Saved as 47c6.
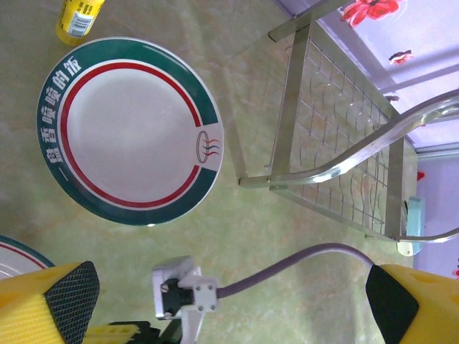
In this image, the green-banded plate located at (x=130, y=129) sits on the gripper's left.
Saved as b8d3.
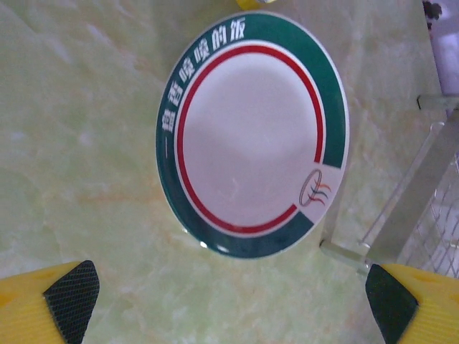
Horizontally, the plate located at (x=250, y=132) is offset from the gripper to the right.
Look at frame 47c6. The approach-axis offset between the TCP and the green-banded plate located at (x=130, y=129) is 21.9 centimetres.
